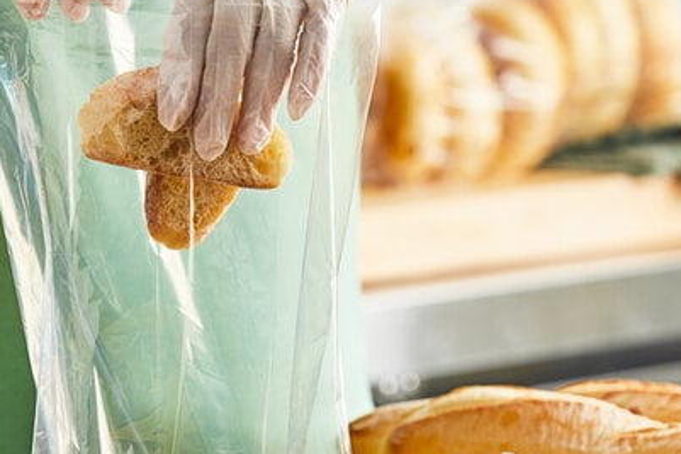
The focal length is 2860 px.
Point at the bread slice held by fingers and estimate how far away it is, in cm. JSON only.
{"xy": [162, 148], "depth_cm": 123.6}
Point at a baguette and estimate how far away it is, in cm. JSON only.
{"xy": [500, 431], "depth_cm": 155.8}
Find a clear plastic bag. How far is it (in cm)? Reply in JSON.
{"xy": [177, 412], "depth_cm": 127.0}
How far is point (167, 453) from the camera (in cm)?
127.3
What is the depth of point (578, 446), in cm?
153.2
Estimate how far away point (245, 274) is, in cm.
127.0
